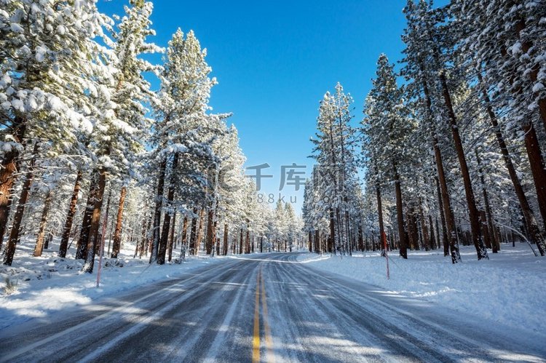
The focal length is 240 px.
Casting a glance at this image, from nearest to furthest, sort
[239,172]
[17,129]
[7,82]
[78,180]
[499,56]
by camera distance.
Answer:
1. [7,82]
2. [17,129]
3. [499,56]
4. [78,180]
5. [239,172]

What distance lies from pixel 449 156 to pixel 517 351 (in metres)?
16.5

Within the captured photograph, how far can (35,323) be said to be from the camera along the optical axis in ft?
17.0

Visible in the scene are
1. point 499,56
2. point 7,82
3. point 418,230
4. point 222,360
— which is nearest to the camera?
point 222,360

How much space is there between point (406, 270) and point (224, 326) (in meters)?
11.0

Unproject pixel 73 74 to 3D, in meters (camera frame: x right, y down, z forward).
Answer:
(-6.65, -3.57, 8.13)

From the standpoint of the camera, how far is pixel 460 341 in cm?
439

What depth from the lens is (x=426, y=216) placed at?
40.2m

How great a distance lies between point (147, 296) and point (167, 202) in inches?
434

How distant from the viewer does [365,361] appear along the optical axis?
141 inches

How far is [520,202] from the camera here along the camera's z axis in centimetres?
1447

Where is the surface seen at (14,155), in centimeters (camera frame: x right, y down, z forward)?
(-831, -84, 785)

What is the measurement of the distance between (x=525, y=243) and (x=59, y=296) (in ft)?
150

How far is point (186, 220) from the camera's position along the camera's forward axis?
30047 mm

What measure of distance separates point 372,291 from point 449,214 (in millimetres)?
8506

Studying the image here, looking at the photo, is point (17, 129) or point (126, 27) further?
point (126, 27)

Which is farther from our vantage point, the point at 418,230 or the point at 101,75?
the point at 418,230

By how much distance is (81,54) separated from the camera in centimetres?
775

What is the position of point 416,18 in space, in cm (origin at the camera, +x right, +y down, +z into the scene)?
(916, -1044, 1559)

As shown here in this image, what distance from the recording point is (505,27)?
29.6ft

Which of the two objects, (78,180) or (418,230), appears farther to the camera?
(418,230)

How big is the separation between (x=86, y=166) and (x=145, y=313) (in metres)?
7.32

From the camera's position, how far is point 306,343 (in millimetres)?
4188
